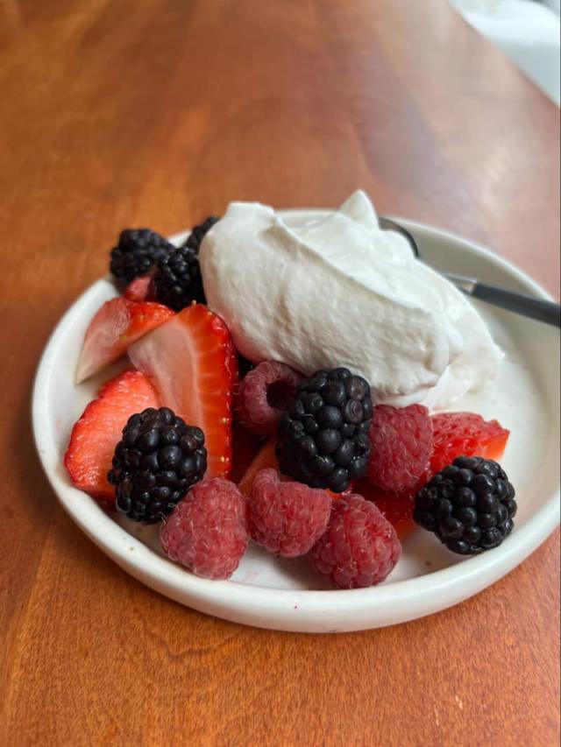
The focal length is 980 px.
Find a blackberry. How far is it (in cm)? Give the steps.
Pixel: (327, 431)
Edges: (313, 487), (342, 368)
Apparent size = √((342 − 313)² + (487 − 368)²) = 122 px
Real size ≈ 2.5 cm
Depth = focal length × real size ÷ apparent size = 980 × 2.5 ÷ 122 = 20.1 cm
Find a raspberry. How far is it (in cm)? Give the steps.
Pixel: (208, 529)
Edges: (196, 574), (221, 477)
Apparent size = √((221 − 196)² + (574 − 477)²) = 100 px
Real size ≈ 2.0 cm
Depth = focal length × real size ÷ apparent size = 980 × 2.0 ÷ 100 = 19.6 cm
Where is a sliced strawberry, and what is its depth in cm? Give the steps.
Pixel: (194, 376)
Edges: (176, 314), (227, 475)
Apparent size = √((227 − 176)² + (475 − 314)²) = 169 px
Real size ≈ 3.8 cm
Depth = focal length × real size ÷ apparent size = 980 × 3.8 ÷ 169 = 22.0 cm
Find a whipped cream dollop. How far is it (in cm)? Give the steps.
Pixel: (344, 301)
Edges: (205, 241), (494, 369)
Apparent size = √((494 − 205)² + (369 − 241)²) = 316 px
Real size ≈ 7.2 cm
Depth = focal length × real size ÷ apparent size = 980 × 7.2 ÷ 316 = 22.3 cm
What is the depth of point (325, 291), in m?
0.216
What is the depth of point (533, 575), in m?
0.220
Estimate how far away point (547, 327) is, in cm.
26.2
